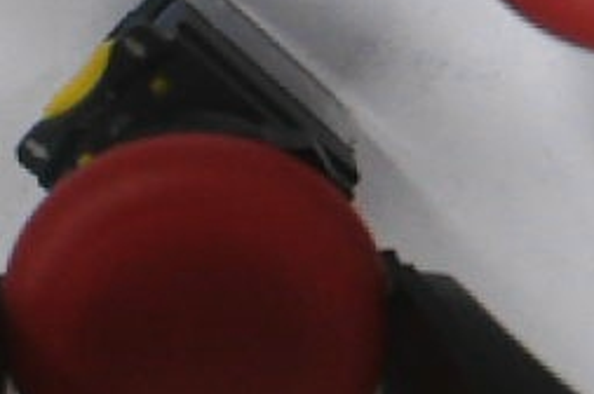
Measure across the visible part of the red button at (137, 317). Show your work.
Physical span ≈ 3.5 cm
Endpoints: (5, 317), (383, 317)
Span in pixels = 383 - 5 = 378 px
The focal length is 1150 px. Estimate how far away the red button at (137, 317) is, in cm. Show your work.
Depth = focal length * physical span / span in pixels = 1150 * 3.5 / 378 = 10.6 cm
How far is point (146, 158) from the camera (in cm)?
10.8
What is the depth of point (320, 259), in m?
0.11
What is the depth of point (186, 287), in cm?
10.6
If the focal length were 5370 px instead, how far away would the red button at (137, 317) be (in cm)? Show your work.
Depth = focal length * physical span / span in pixels = 5370 * 3.5 / 378 = 49.7 cm
